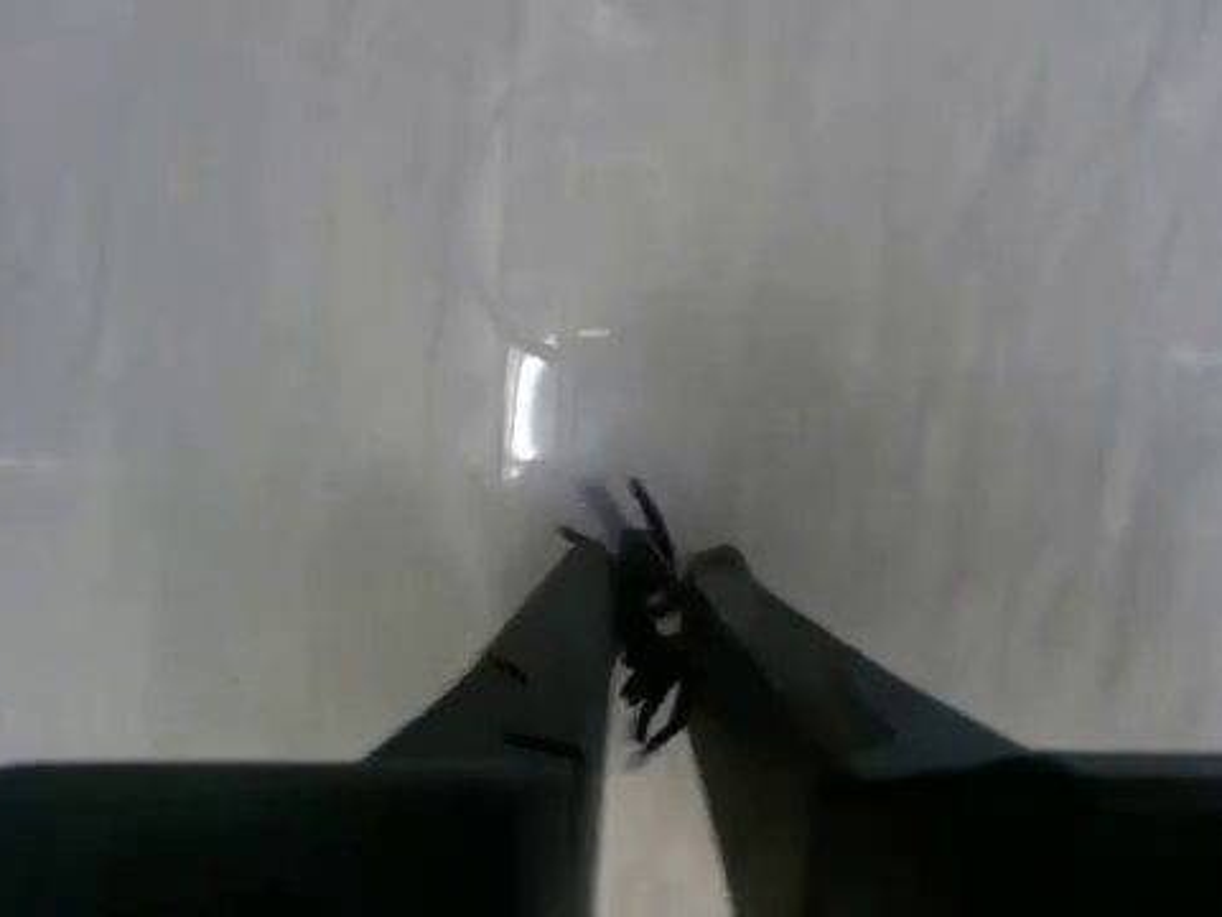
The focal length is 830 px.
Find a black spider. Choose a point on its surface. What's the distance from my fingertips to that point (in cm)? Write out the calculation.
Where the fingertips would meet: pixel (658, 599), depth: about 10.9 cm
Black spider: pixel (650, 594), depth: about 9.7 cm
Forward = object depth - fingertip depth = 9.7 - 10.9 = -1.2 cm
Right of the fingertips: about -0.2 cm
Down from the fingertips: about -0.3 cm
Straight-line distance = sqrt(forward^2 + right^2 + down^2) = sqrt((-1.2)^2 + (-0.2)^2 + (-0.3)^2) = 1.3 cm
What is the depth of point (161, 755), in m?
0.107
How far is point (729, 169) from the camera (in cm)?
9.3
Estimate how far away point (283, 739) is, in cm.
10.5
